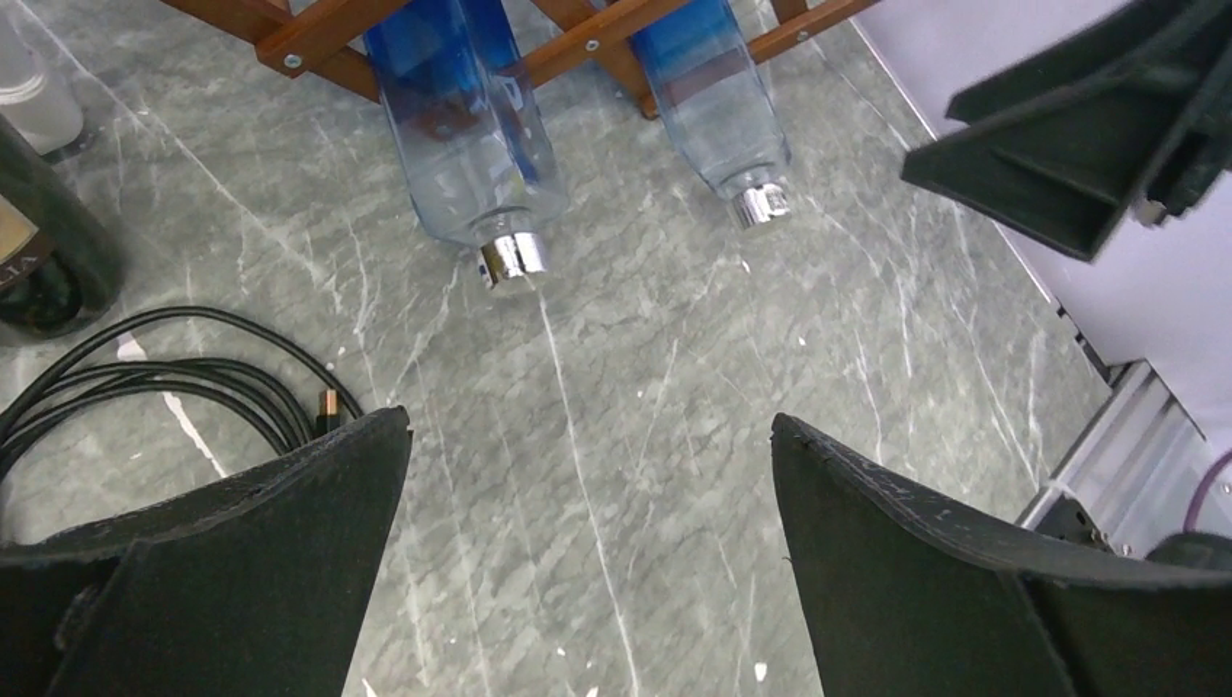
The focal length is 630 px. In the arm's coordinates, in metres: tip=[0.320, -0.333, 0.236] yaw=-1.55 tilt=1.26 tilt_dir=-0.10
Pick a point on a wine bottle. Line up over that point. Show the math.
Wine bottle: pixel (57, 247)
Going straight down, the gripper lands at: (461, 510)
Error right in the picture: about -0.180 m
Error up in the picture: about 0.089 m
Picture right, in the arm's axes = (cos(yaw), sin(yaw)) = (cos(-1.55), sin(-1.55)) = (0.021, -1.000)
Picture up, in the arm's axes = (-sin(yaw), cos(yaw)) = (1.000, 0.021)
Move = error right * picture right + error up * picture up = -0.180 * (0.021, -1.000) + 0.089 * (1.000, 0.021) = (0.085, 0.182) m
New position = tip + move = (0.320, -0.333) + (0.085, 0.182) = (0.405, -0.151) m
Length of the move = sqrt(0.085^2 + 0.182^2) = 0.201 m
Already lined up (within 0.02 m)? 0.201 >= 0.02, so no
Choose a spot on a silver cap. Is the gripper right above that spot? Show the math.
Silver cap: pixel (759, 204)
Going straight down, the gripper lands at: (461, 510)
Error right in the picture: about 0.139 m
Error up in the picture: about 0.169 m
Picture right, in the arm's axes = (cos(yaw), sin(yaw)) = (cos(-1.55), sin(-1.55)) = (0.021, -1.000)
Picture up, in the arm's axes = (-sin(yaw), cos(yaw)) = (1.000, 0.021)
Move = error right * picture right + error up * picture up = 0.139 * (0.021, -1.000) + 0.169 * (1.000, 0.021) = (0.172, -0.135) m
New position = tip + move = (0.320, -0.333) + (0.172, -0.135) = (0.492, -0.468) m
Length of the move = sqrt(0.172^2 + (-0.135)^2) = 0.219 m
Lined up (within 0.02 m)? 0.219 >= 0.02, so no
